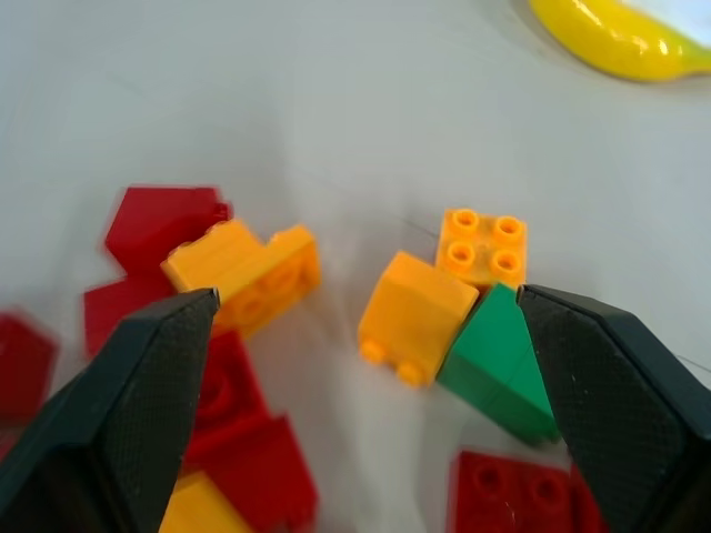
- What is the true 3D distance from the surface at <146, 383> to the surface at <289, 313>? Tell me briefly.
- Estimated: 93 mm.
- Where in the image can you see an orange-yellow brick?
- <412, 314>
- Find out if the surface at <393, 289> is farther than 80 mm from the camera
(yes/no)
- yes
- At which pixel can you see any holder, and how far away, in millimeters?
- I can't find the holder in this picture.
